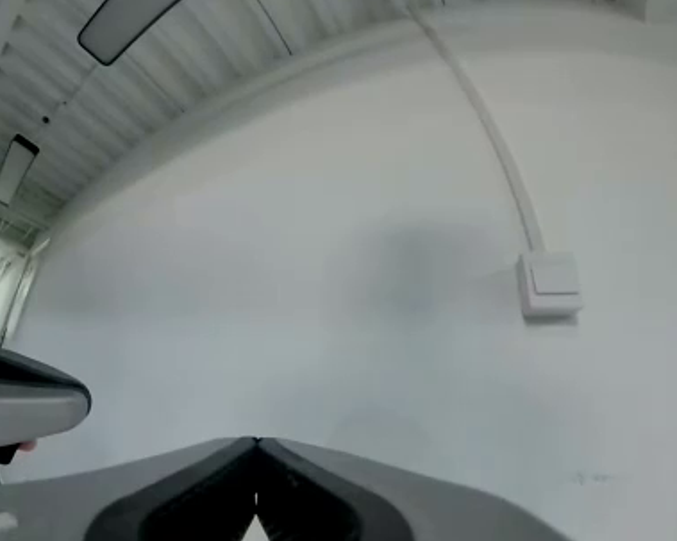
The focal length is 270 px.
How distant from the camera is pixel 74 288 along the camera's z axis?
97.0 cm

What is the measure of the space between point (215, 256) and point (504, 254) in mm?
640

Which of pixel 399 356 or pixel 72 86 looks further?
pixel 72 86

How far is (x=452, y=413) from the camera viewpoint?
366 millimetres

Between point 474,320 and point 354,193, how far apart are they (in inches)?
13.74

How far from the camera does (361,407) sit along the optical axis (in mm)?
404

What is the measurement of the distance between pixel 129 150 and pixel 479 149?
206.4cm

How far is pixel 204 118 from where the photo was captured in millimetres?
1126

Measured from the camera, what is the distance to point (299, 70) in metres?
0.98

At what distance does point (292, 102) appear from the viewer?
2.867 feet

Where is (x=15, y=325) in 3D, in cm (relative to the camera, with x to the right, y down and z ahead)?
(-288.4, 41.3, 129.7)

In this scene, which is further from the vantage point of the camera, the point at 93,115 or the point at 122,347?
the point at 93,115

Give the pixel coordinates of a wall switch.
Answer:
[551,286]

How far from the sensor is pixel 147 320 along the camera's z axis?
2.150ft

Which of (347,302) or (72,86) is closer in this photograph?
(347,302)

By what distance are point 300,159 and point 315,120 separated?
0.539 ft

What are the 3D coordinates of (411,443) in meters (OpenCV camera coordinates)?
(0.121, 0.249, 0.360)

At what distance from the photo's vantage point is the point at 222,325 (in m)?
0.56
